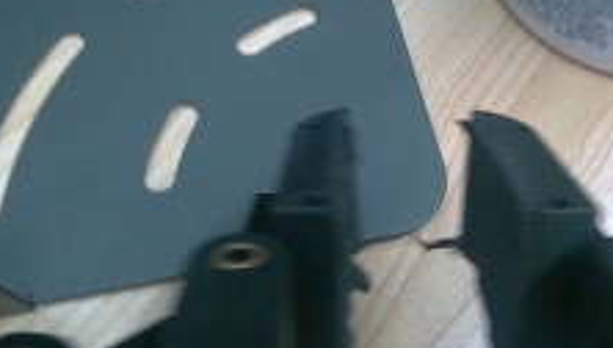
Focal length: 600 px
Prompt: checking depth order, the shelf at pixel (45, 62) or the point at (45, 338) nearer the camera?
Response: The point at (45, 338).

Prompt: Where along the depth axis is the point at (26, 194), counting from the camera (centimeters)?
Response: 14.7 cm.

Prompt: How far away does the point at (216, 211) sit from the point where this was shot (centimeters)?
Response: 14.6 cm.

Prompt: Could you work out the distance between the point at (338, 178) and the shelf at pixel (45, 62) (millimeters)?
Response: 109 mm.

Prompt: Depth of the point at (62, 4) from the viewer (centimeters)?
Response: 17.3 cm.

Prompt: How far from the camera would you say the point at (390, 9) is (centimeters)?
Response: 17.1 cm.

